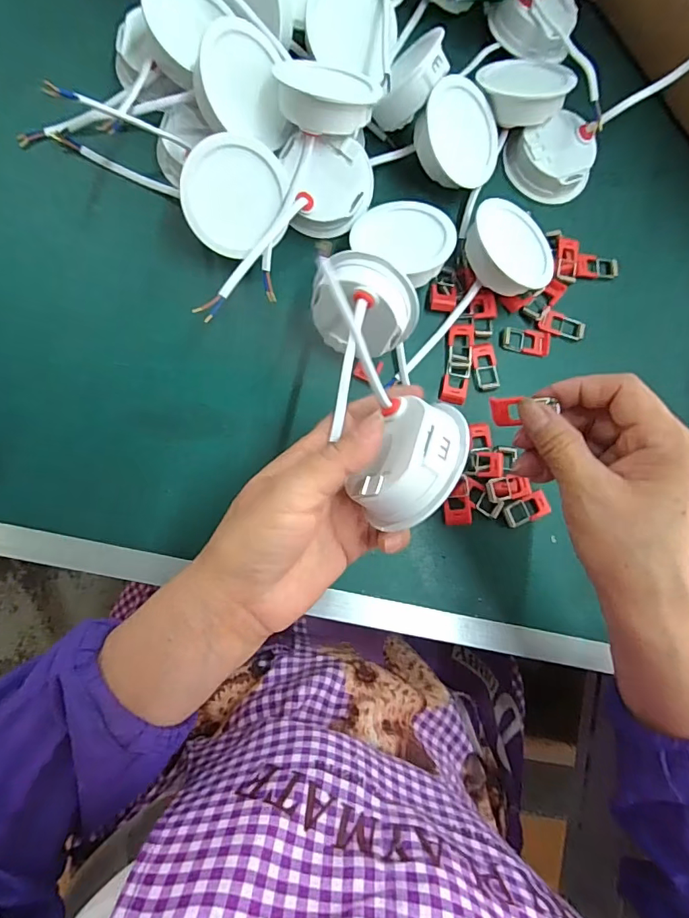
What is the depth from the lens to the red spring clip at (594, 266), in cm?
38.1
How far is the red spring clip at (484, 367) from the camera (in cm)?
35.9
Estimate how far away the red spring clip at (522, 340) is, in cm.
36.5
